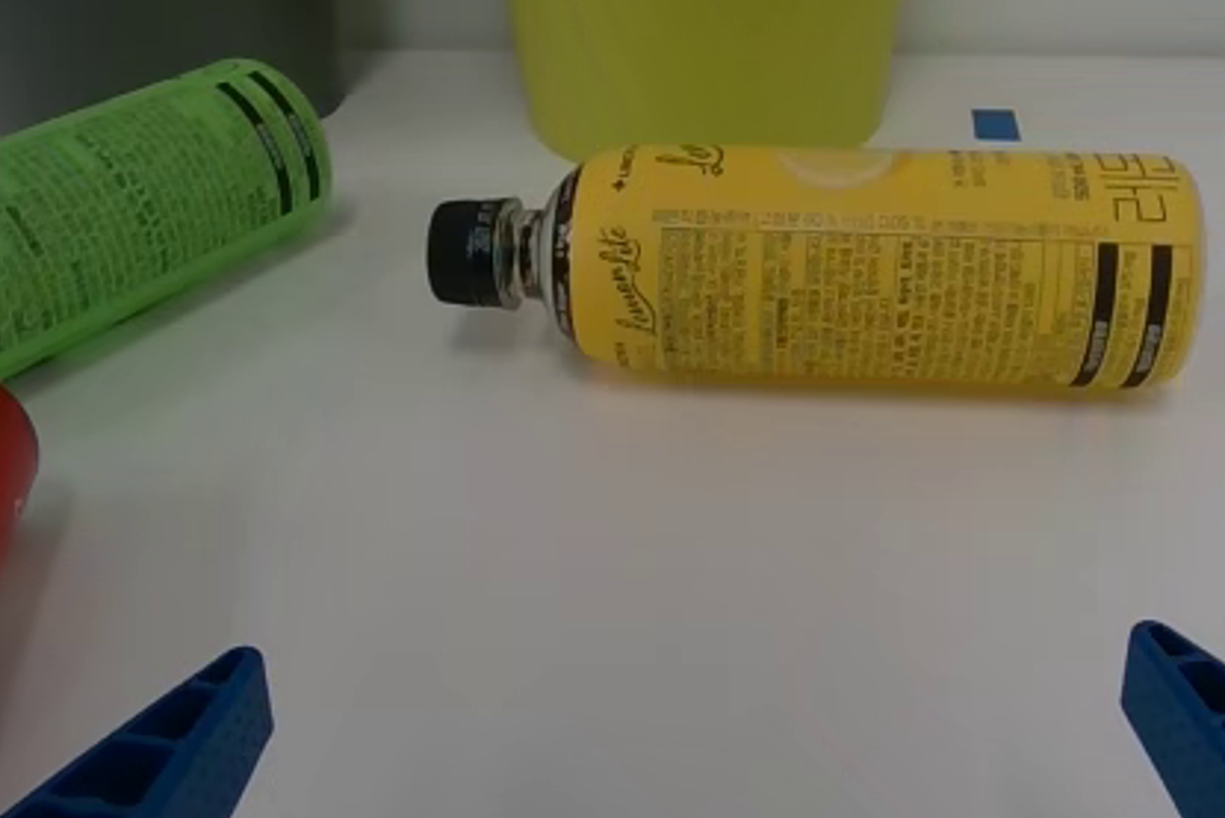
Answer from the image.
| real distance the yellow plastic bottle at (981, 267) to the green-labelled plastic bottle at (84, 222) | 253 mm |
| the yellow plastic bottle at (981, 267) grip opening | 61 mm |
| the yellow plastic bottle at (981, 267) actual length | 204 mm |
